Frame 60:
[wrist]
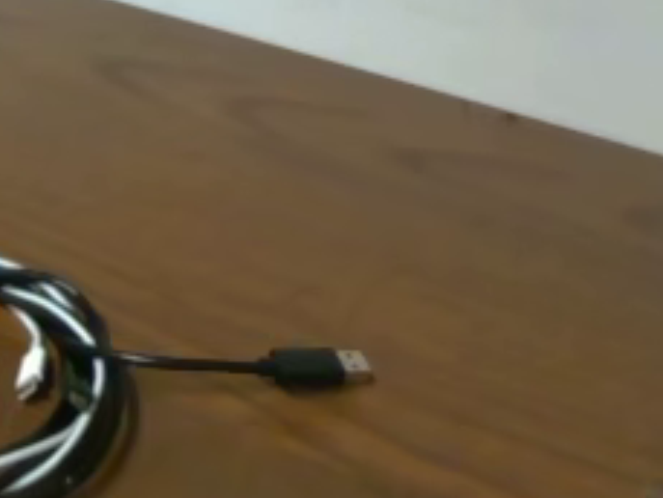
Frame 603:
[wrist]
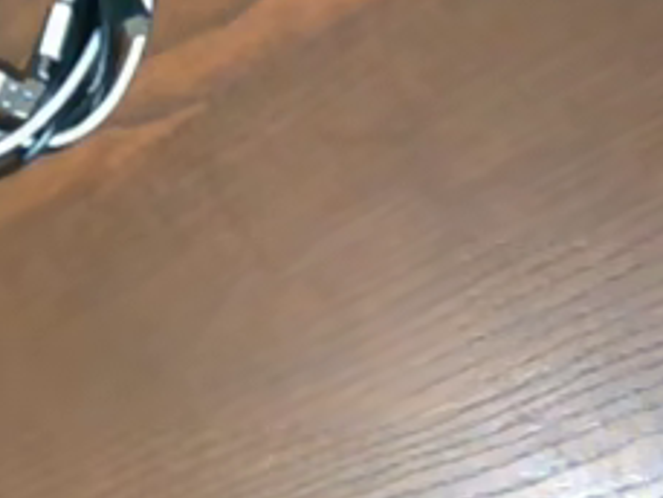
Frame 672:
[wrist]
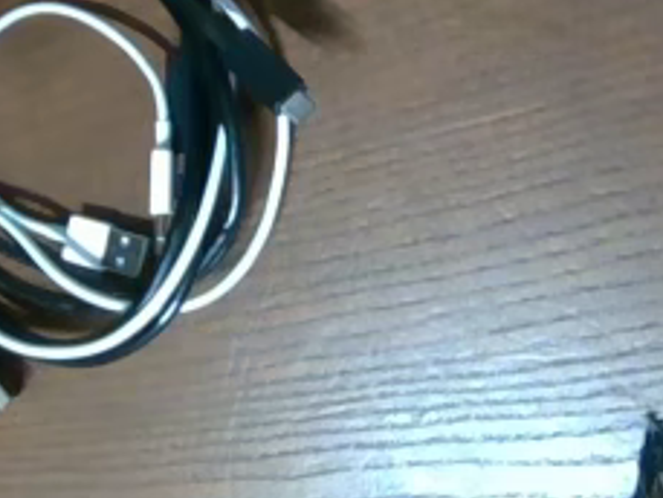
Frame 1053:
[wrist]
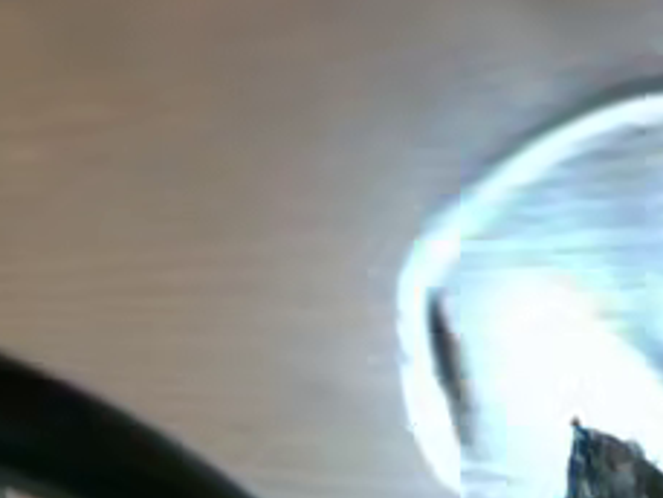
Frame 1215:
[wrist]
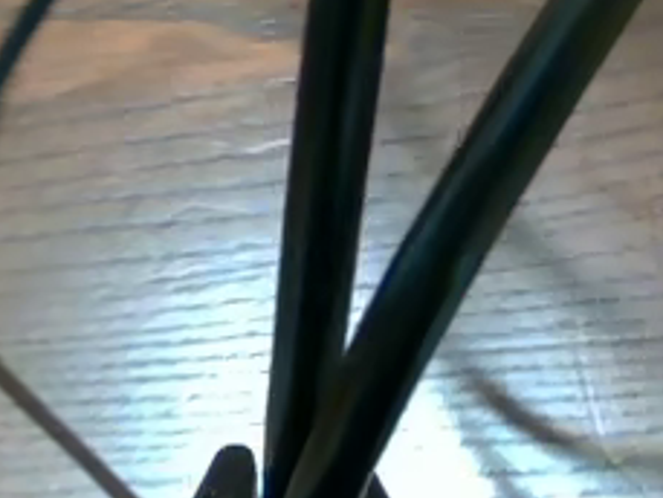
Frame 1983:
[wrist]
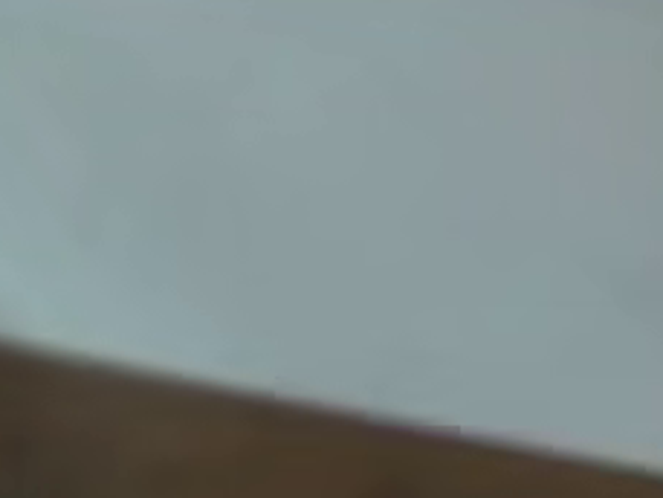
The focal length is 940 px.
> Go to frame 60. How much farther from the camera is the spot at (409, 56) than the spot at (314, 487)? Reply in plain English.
Compared with the spot at (314, 487), the spot at (409, 56) is farther from the lens by 300 mm.
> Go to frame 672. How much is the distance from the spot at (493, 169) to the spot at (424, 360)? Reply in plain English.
The spot at (424, 360) lies at a distance from the spot at (493, 169) of about 54 mm.
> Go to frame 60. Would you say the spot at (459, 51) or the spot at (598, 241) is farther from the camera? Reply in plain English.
Ranking the spot at (459, 51) and the spot at (598, 241) by depth, the farther comes out as the spot at (459, 51).
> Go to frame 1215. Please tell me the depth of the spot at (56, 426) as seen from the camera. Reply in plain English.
From the lens, the spot at (56, 426) is about 202 mm away.
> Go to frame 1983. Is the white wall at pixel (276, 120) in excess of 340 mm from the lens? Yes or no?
Yes
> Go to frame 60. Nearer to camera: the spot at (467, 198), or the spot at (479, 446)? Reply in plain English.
Looking at the spot at (467, 198) and the spot at (479, 446), what sits nearer the lens is the spot at (479, 446).
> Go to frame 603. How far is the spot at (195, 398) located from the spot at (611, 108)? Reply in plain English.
The distance of the spot at (195, 398) from the spot at (611, 108) is about 160 mm.
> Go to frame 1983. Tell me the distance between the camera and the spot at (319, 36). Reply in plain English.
The depth of the spot at (319, 36) is 581 mm.
